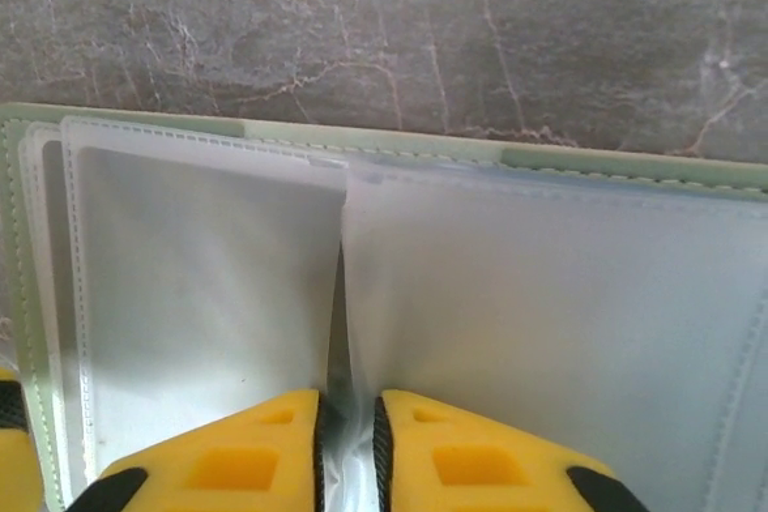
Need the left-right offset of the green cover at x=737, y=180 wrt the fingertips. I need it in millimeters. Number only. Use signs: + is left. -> -51
